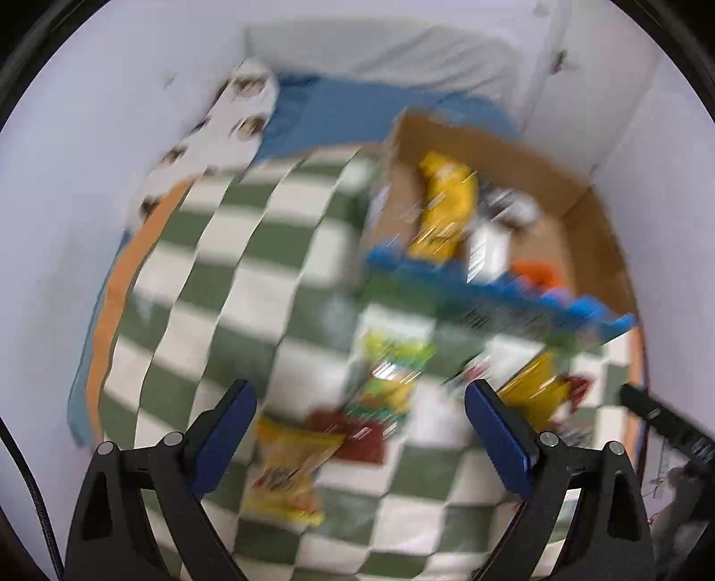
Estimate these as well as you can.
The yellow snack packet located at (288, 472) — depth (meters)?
Around 0.239 m.
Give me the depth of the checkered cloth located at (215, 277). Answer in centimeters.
Around 29.4 cm.
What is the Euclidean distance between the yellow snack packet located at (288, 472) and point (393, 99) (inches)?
Around 59.0 in.
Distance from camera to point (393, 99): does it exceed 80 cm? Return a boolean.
True
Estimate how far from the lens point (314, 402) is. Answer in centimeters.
Around 26.4 cm.
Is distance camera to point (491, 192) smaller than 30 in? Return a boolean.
True
